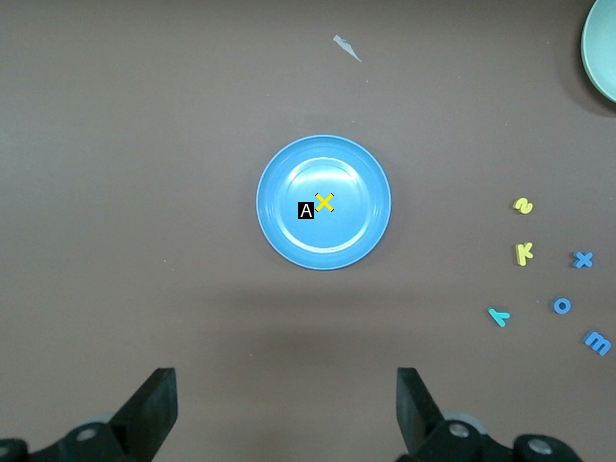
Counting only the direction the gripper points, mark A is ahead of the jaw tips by 40.6 centimeters.
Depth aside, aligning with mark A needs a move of 3.0 centimeters right and 7.6 centimeters up.
